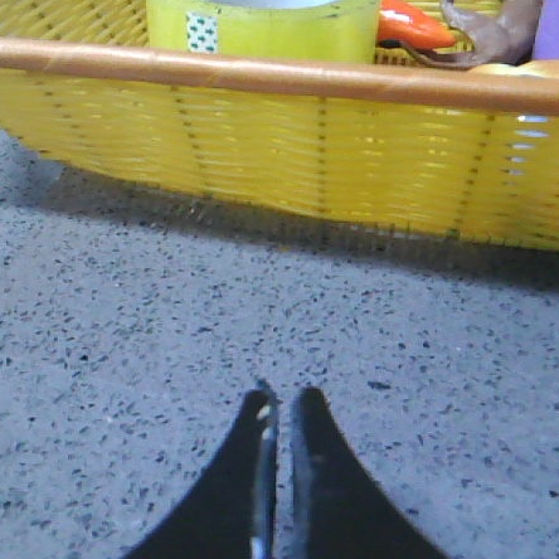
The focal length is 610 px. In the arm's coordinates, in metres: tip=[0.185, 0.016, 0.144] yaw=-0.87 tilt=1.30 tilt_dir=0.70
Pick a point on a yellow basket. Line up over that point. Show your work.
Yellow basket: at (543, 164)
Spot straight below the gripper: (284, 543)
Error right in the picture ~ 0.076 m
Error up in the picture ~ 0.081 m
Picture right, in the arm's axes = (cos(yaw), sin(yaw)) = (cos(-0.87), sin(-0.87)) = (0.645, -0.764)
Picture up, in the arm's axes = (-sin(yaw), cos(yaw)) = (0.764, 0.645)
Move = error right * picture right + error up * picture up = 0.076 * (0.645, -0.764) + 0.081 * (0.764, 0.645) = (0.111, -0.006) m
Goal = tip + move = (0.185, 0.016) + (0.111, -0.006) = (0.296, 0.010) m
Distance to move = sqrt(0.111**2 + (-0.006)**2) = 0.111 m
Lined up before the move (within 0.02 m)? 0.111 >= 0.02, so no
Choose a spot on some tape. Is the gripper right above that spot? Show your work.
Tape: at (263, 16)
Spot straight below the gripper: (284, 543)
Error right in the picture ~ -0.002 m
Error up in the picture ~ 0.186 m
Picture right, in the arm's axes = (cos(yaw), sin(yaw)) = (cos(-0.87), sin(-0.87)) = (0.645, -0.764)
Picture up, in the arm's axes = (-sin(yaw), cos(yaw)) = (0.764, 0.645)
Move = error right * picture right + error up * picture up = -0.002 * (0.645, -0.764) + 0.186 * (0.764, 0.645) = (0.141, 0.121) m
Goal = tip + move = (0.185, 0.016) + (0.141, 0.121) = (0.326, 0.137) m
Distance to move = sqrt(0.141**2 + 0.121**2) = 0.186 m
Lined up (within 0.02 m)? 0.186 >= 0.02, so no
